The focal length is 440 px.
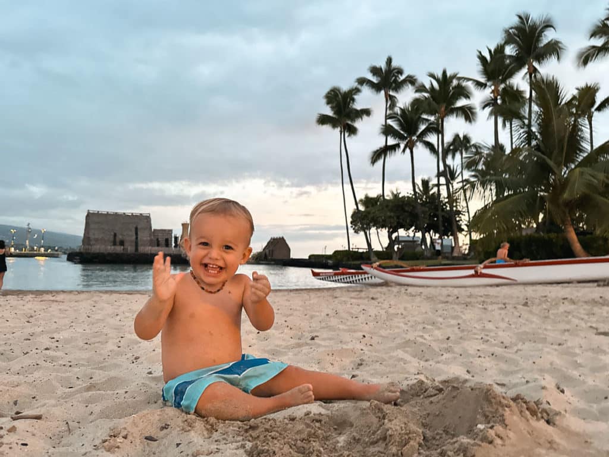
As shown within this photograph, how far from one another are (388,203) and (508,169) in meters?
19.4

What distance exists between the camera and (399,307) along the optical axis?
6.57m

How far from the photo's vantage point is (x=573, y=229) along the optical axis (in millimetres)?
15828

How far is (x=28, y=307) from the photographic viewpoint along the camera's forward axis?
654 centimetres

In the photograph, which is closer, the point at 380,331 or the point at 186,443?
the point at 186,443

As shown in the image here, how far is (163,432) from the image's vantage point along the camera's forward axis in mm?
1927

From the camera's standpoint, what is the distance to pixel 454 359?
3.33 m

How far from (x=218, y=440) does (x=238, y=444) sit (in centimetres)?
11

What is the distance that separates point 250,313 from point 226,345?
21cm

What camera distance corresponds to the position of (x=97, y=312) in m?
6.00

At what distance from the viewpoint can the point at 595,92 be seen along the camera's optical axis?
16.7 metres

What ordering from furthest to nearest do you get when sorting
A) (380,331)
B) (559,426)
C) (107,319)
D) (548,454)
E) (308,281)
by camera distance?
(308,281) → (107,319) → (380,331) → (559,426) → (548,454)

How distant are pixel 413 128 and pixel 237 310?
32.4 m

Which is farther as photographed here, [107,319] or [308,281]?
[308,281]

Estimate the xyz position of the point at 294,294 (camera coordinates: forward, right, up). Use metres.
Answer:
(9.56, -0.23, -1.44)

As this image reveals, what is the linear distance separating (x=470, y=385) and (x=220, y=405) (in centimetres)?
129

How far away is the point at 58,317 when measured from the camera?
5535 millimetres

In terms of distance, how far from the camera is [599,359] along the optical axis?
3123 mm

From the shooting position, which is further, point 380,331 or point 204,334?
point 380,331

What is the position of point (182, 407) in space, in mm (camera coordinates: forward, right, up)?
(2156, -597, -873)

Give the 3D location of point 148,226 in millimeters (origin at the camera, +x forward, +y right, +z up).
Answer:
(70500, -24850, 333)

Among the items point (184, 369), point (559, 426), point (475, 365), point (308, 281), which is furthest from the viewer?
point (308, 281)

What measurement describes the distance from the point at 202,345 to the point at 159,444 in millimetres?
572
